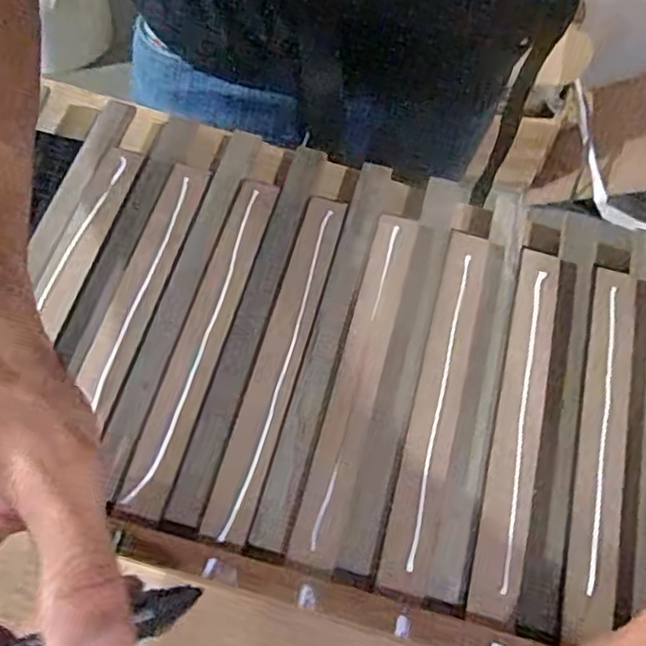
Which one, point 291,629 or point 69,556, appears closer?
point 69,556

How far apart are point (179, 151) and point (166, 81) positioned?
0.693 feet

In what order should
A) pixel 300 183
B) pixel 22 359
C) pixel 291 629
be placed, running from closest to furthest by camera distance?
pixel 22 359
pixel 291 629
pixel 300 183

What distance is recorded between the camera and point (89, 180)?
1.094 ft

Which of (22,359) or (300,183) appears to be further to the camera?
(300,183)

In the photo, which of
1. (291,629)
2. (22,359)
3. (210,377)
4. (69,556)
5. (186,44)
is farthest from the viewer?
(186,44)

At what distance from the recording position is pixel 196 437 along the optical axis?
279 millimetres

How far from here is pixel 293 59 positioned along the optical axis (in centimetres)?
48.7

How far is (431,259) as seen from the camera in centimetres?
32.6

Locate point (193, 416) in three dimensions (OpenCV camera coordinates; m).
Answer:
(-0.056, 0.040, 0.283)

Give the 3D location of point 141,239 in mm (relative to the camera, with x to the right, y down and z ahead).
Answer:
(-88, -40, 318)

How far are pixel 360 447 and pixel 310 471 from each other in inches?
0.92

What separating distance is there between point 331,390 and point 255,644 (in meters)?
0.108

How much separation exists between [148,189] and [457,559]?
22.9 centimetres

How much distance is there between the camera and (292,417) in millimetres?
287

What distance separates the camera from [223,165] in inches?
13.56

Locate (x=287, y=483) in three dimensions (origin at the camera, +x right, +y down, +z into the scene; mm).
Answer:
(-15, 68, 275)

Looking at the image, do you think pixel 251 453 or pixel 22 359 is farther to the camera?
pixel 251 453

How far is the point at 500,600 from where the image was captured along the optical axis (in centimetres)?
25.6

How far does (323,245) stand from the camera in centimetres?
32.2

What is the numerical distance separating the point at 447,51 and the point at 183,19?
19.7cm

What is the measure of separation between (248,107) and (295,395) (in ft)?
1.030

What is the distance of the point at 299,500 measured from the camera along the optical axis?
271 mm
